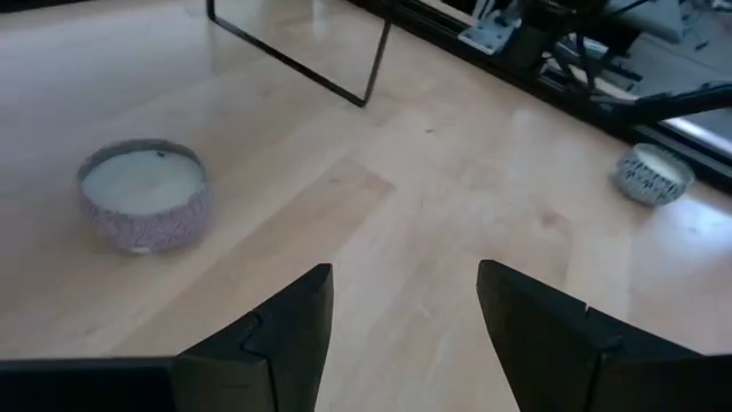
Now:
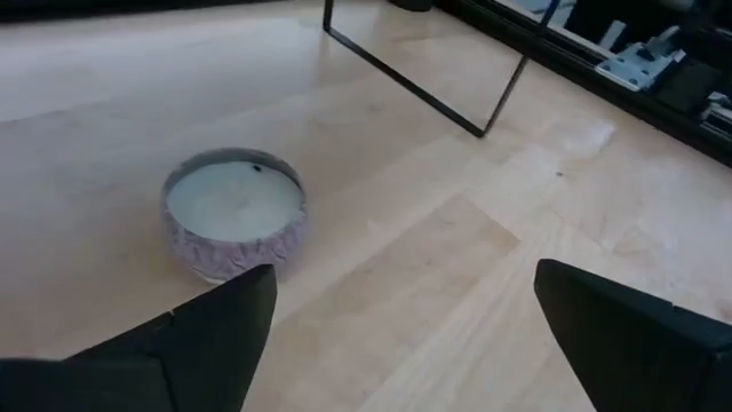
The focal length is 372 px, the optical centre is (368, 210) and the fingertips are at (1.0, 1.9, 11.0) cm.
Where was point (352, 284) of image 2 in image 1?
[257, 238]
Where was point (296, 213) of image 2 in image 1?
[200, 185]
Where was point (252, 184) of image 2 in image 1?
[157, 168]
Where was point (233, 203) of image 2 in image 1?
[144, 184]
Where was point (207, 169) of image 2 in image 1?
[115, 160]
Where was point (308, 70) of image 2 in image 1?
[201, 59]
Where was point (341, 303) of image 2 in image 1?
[249, 254]
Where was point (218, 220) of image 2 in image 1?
[132, 199]
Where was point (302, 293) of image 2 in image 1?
[215, 252]
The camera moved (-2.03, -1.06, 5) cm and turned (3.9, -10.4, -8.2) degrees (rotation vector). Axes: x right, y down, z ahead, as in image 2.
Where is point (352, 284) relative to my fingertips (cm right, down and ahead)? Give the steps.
Same point in image 1: (257, 238)
Lens distortion: small
Corrected for the turn = (257, 238) rotated by (-3.9, 10.4, 8.2) degrees = (322, 251)
Parallax in y = 251 - 284 = -33 px
Pixels from centre = 251 - 210 = 41 px
Depth = (focal length * move down - pixels from centre * move ahead) / parallax = (372 * (-1.06) - 41 * 5) / (-33) = (-394.32 - 205) / (-33) = -599.32 / (-33) = 18.2 cm
Right of the camera = (x - centre x) * depth / focal length = (352 - 368) * 18.2 / 372 = -0.8 cm
Down from the camera = (y - centre y) * depth / focal length = (284 - 210) * 18.2 / 372 = 3.6 cm
Offset = (right, down, depth) - fingertips = (-0.8, 3.6, 18.2) - (1.0, 1.9, 11.0) = (-1.8, 1.7, 7.2) cm
Between the fingers? no
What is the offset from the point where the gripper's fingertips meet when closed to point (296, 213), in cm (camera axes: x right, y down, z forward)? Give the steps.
Same point in image 1: (200, 185)
Lens distortion: small
Corrected for the turn = (200, 185) rotated by (-3.9, 10.4, 8.2) degrees = (279, 194)
Parallax in y = 194 - 213 = -19 px
Pixels from centre = 194 - 210 = -16 px
Depth = (focal length * move down - pixels from centre * move ahead) / parallax = (372 * (-1.06) - (-16) * 5) / (-19) = (-394.32 - (-80)) / (-19) = -314.32 / (-19) = 16.5 cm
Right of the camera = (x - centre x) * depth / focal length = (296 - 368) * 16.5 / 372 = -3.2 cm
Down from the camera = (y - centre y) * depth / focal length = (213 - 210) * 16.5 / 372 = 0.1 cm
Offset = (right, down, depth) - fingertips = (-3.2, 0.1, 16.5) - (1.0, 1.9, 11.0) = (-4.2, -1.8, 5.5) cm
Between the fingers? no
